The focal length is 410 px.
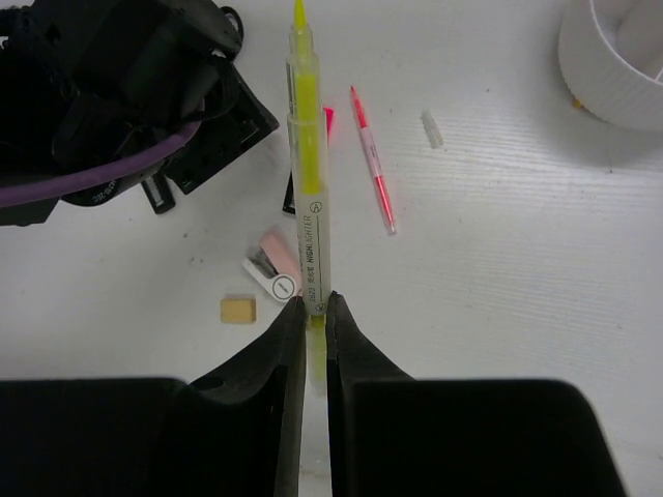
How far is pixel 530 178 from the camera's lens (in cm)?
35.4

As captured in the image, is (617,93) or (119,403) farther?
(617,93)

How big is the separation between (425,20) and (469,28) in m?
0.042

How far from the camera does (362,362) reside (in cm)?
8.5

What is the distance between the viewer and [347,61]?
0.394 m

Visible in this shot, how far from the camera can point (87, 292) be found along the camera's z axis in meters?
0.446

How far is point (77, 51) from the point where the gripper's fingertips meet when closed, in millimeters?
140

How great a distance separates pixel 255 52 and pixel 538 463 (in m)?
0.454

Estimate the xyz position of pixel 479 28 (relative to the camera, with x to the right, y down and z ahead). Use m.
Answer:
(0.133, -0.203, 0.369)

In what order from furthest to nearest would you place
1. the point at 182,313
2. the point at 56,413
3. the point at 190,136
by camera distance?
1. the point at 182,313
2. the point at 190,136
3. the point at 56,413

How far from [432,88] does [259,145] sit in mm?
175

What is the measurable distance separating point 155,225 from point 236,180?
0.334 ft

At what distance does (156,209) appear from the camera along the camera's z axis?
1.381ft

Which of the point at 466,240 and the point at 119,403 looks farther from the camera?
the point at 466,240

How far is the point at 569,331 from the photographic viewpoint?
342 mm

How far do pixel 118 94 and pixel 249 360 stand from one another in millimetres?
149

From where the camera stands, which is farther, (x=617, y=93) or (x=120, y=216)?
(x=120, y=216)

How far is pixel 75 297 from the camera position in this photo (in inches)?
17.69

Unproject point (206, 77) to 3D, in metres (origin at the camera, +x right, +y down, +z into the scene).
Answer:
(-0.060, -0.083, 0.193)

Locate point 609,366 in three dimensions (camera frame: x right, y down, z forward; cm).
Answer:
(22.8, 9.5, 33.4)

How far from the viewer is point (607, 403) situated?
1.092 ft

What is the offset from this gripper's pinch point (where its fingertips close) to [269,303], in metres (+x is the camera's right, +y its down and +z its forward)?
(-0.057, 0.032, 0.251)

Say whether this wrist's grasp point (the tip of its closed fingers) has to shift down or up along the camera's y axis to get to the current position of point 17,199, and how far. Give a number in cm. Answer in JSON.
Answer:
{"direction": "up", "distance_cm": 3.9}

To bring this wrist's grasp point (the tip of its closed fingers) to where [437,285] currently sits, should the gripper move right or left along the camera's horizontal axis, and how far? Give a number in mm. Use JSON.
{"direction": "right", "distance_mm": 99}

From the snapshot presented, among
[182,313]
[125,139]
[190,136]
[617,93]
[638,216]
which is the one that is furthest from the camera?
[182,313]

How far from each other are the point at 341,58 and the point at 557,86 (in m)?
0.198

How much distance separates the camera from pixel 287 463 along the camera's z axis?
6.8 cm
